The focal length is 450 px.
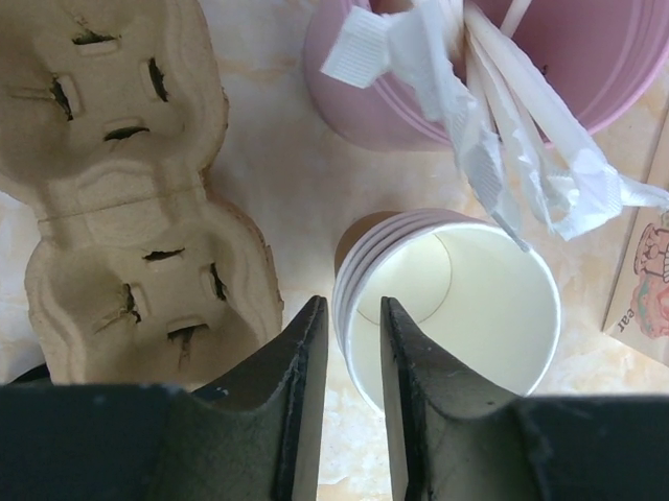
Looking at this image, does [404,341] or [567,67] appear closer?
[404,341]

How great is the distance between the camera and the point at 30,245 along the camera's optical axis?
26.8 cm

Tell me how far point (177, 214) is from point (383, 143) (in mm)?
108

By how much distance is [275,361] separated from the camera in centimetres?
9.2

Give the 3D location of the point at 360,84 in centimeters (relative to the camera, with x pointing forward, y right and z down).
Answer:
(9.4, 0.5, -3.5)

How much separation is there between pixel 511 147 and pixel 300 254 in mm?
205

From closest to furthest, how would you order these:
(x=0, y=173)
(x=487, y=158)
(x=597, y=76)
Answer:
1. (x=487, y=158)
2. (x=597, y=76)
3. (x=0, y=173)

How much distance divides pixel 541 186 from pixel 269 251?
17.6cm

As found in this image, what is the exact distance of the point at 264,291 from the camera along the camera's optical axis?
0.216 meters

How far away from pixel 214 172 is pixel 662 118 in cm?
30.7

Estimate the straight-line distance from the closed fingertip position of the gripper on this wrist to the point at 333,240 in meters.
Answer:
0.144

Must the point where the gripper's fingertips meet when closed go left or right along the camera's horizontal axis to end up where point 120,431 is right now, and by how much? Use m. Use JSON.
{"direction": "left", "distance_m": 0.022}

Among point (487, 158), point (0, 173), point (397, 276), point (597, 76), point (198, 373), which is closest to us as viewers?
point (487, 158)

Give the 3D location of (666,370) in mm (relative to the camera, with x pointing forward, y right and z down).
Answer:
(352, 270, 97)

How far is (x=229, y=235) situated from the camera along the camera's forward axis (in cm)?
21.0

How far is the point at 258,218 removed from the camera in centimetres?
28.2

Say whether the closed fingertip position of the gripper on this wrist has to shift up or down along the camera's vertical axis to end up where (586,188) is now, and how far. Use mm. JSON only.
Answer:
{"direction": "up", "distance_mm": 32}

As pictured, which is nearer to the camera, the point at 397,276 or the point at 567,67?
the point at 567,67

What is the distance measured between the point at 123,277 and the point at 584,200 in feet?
0.747

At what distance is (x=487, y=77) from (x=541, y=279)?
0.081 metres

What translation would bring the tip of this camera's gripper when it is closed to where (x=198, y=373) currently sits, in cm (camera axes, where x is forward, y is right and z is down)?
(7.8, -7.4, 4.2)

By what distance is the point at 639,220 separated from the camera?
0.311m

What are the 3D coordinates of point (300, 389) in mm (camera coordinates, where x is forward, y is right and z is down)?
(92, -7, 28)

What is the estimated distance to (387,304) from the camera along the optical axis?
138 millimetres

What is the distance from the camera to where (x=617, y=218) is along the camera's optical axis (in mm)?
317

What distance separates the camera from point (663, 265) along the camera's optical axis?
285 mm

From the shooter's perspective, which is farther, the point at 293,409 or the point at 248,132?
the point at 248,132
